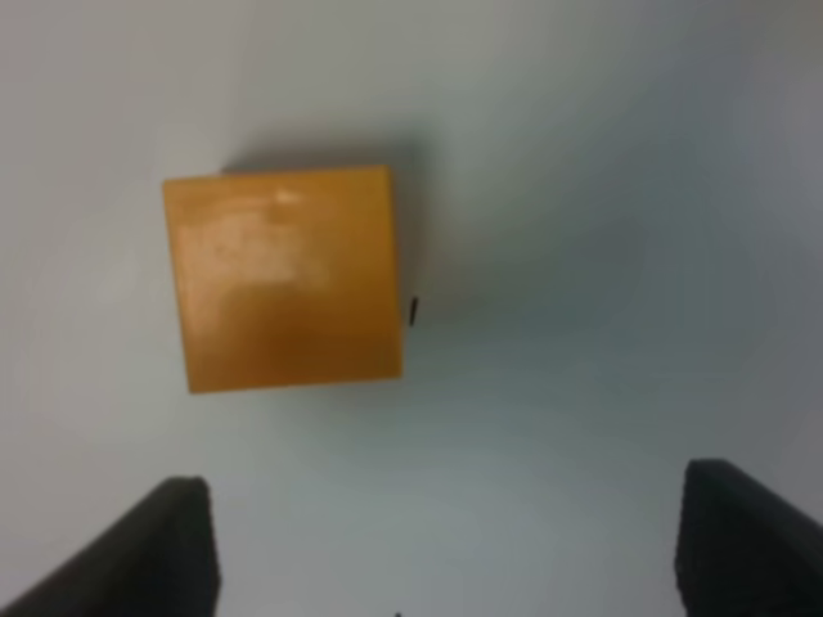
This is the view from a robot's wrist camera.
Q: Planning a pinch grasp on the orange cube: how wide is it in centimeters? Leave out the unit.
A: 4.1
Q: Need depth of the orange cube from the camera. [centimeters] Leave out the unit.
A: 14.5
